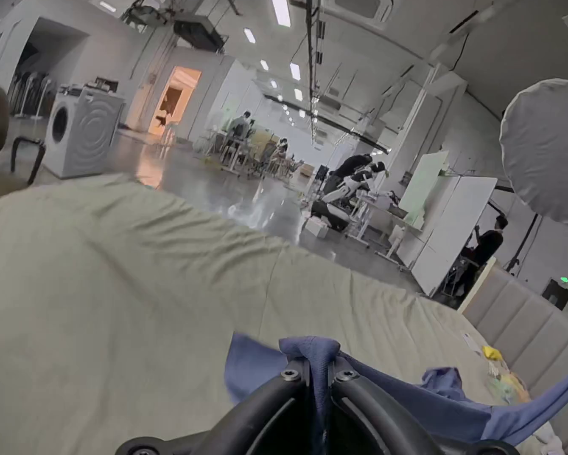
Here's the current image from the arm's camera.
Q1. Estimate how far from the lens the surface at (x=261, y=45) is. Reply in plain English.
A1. 595.6 cm from the camera.

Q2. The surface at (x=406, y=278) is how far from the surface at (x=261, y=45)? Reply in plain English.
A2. It's about 724.1 cm.

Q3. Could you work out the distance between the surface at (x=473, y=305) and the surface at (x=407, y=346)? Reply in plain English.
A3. 78.1 cm

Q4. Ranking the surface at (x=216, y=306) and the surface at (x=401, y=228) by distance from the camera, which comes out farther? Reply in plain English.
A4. The surface at (x=401, y=228) is the farther one.

